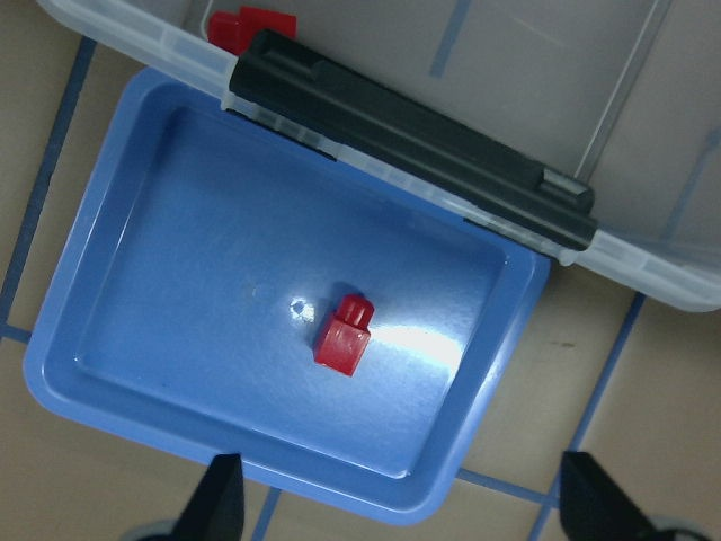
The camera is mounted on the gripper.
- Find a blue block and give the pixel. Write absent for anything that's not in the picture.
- absent
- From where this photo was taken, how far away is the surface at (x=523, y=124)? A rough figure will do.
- 411 millimeters
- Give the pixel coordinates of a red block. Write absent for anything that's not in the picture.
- (x=345, y=335)
